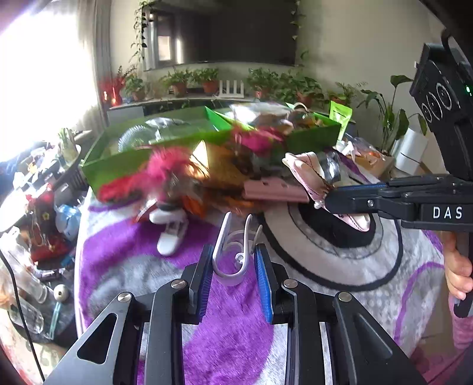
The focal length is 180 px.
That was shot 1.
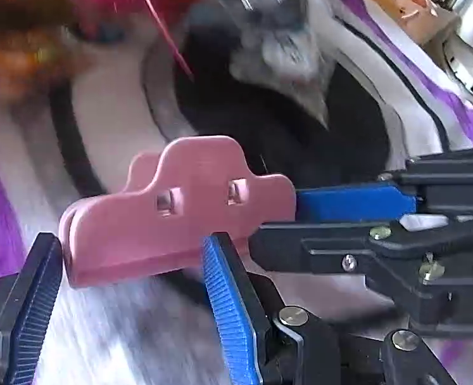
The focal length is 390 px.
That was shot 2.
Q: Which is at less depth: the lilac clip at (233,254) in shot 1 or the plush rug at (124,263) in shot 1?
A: the lilac clip
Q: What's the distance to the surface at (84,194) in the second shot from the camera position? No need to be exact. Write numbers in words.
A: six inches
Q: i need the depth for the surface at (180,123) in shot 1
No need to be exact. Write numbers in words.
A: thirteen inches
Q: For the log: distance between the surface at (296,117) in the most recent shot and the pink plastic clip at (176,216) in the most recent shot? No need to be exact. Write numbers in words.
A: four inches
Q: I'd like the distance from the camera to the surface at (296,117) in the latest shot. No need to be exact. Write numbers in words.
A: eight inches
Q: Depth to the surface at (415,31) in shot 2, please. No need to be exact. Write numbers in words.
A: fifty-three inches
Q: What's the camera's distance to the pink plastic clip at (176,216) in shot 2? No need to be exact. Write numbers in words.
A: five inches
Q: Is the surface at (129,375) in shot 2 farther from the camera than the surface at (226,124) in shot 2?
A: nope
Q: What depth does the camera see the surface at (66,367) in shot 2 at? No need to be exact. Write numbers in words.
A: five inches
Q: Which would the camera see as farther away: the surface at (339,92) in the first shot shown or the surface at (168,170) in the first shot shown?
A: the surface at (339,92) in the first shot shown
